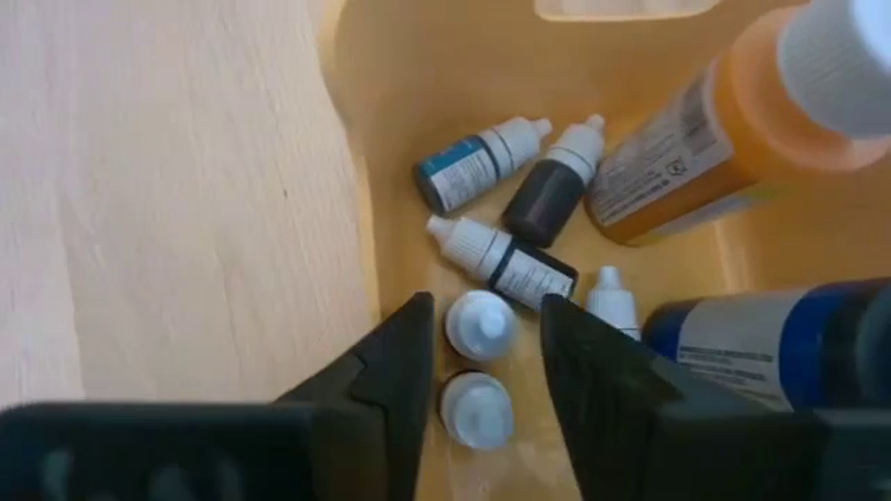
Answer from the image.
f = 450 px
> If I put my fingers on the left side of the white cap at column 833, row 49, from the camera's view, are they between the white cap at column 833, row 49 and the white-capped bottle at column 455, row 174?
Yes
> If the arm reached for the image centre instead of the white cap at column 833, row 49, which way would it be off from the white cap at column 833, row 49, left or right?
Left
